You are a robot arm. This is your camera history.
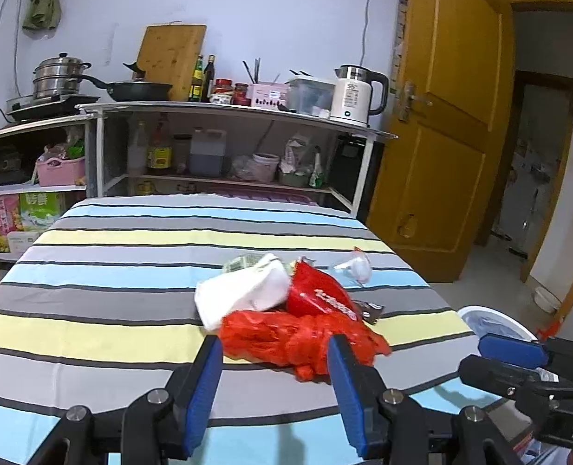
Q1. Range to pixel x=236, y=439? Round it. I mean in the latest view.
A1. 0.14 m

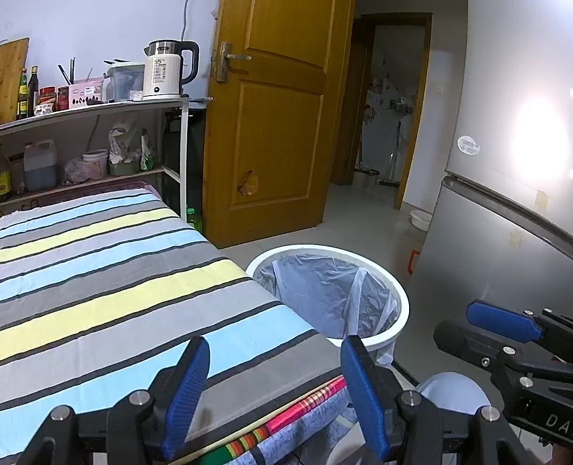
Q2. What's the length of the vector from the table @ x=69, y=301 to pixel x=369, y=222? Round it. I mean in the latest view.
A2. 2.09 m

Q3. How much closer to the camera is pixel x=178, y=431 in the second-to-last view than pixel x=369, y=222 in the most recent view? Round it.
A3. 2.07 m

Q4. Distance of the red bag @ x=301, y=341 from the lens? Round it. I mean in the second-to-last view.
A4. 0.19 m

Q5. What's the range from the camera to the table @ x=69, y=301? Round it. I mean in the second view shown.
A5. 0.23 m

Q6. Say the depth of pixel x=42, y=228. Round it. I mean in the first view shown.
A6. 0.90 m

